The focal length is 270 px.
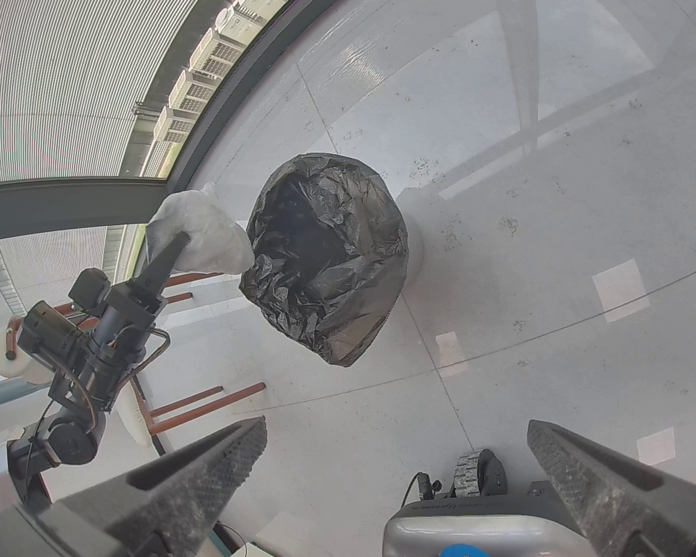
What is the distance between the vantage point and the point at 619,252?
30.6 cm

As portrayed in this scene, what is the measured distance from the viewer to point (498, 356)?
45.1 centimetres

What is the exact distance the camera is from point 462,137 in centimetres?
43.9

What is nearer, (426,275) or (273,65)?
(426,275)

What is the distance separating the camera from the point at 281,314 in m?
0.399

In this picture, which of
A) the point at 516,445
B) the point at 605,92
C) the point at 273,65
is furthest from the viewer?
the point at 273,65

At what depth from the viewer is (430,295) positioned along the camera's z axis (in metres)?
0.519

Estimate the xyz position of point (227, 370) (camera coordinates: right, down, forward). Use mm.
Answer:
(-498, 361, 1056)

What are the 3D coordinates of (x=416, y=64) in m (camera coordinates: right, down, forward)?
(0.120, -0.435, 0.462)

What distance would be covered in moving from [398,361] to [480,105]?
54.2 cm

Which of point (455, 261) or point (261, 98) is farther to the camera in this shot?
point (261, 98)

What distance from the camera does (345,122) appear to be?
1.892 ft

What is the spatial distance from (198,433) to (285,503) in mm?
812

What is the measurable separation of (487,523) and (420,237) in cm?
51.3

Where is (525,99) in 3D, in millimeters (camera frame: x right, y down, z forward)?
(291, -318, 361)

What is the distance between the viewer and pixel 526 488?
0.427 meters

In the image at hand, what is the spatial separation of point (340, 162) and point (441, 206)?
24.4 centimetres

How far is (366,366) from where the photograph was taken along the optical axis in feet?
2.087

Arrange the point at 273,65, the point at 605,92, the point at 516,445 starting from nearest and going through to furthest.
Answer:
the point at 605,92
the point at 516,445
the point at 273,65

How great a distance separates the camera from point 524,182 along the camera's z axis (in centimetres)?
38.8

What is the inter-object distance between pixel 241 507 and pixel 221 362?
125.6cm

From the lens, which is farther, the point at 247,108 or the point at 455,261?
the point at 247,108
